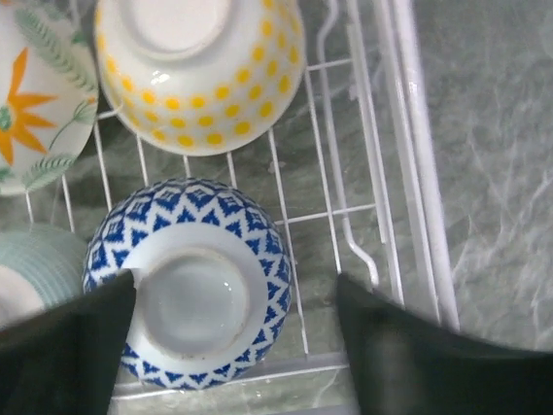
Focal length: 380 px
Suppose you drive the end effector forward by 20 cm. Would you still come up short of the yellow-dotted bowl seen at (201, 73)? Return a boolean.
False
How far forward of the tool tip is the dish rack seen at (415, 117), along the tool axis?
2.7 cm.
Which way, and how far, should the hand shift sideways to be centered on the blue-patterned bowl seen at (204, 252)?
Left 1.6 cm.
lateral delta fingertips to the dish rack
Right 5.8 cm.
